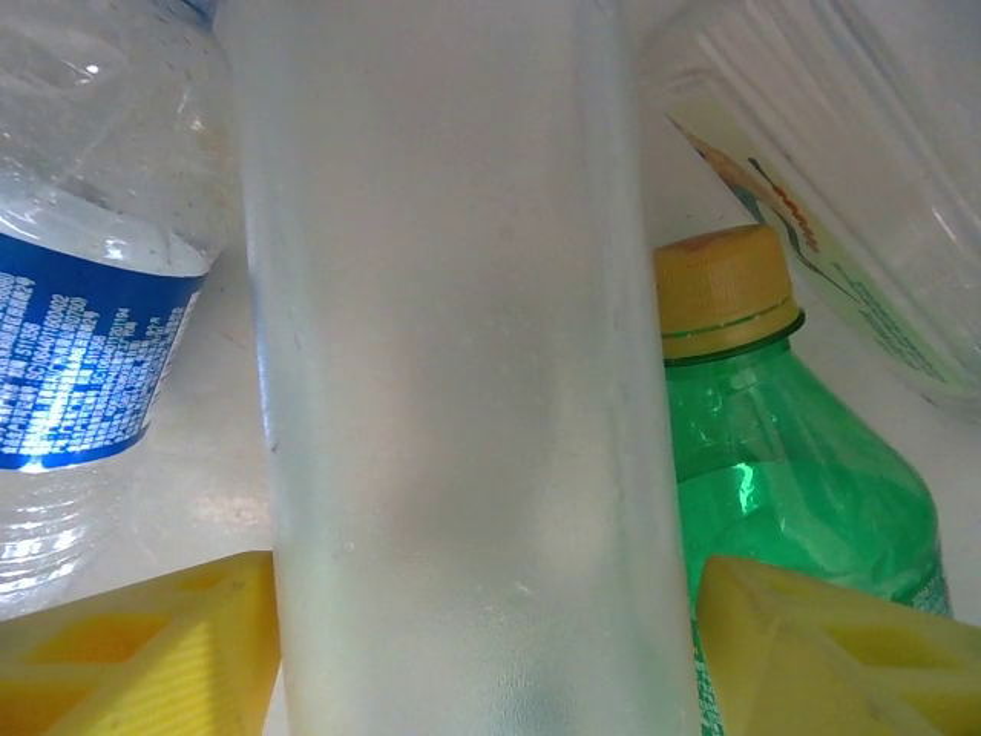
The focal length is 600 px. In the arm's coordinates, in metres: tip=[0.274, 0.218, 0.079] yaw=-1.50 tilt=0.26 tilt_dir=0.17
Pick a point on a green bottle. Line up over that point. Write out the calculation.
Green bottle: at (788, 483)
Spot straight below the gripper: (496, 583)
Offset right in the image ≈ 0.049 m
Offset up in the image ≈ 0.014 m
Image right, in the arm's axes = (cos(yaw), sin(yaw)) = (cos(-1.50), sin(-1.50)) = (0.071, -0.997)
Image up, in the arm's axes = (-sin(yaw), cos(yaw)) = (0.997, 0.071)
Move = offset right × image right + offset up × image up = 0.049 × (0.071, -0.997) + 0.014 × (0.997, 0.071) = (0.017, -0.048) m
Goal = tip + move = (0.274, 0.218) + (0.017, -0.048) = (0.291, 0.170) m
Distance to move = √(0.017² + (-0.048)²) = 0.051 m
Lined up already (within 0.02 m)? 0.051 ≥ 0.02, so no
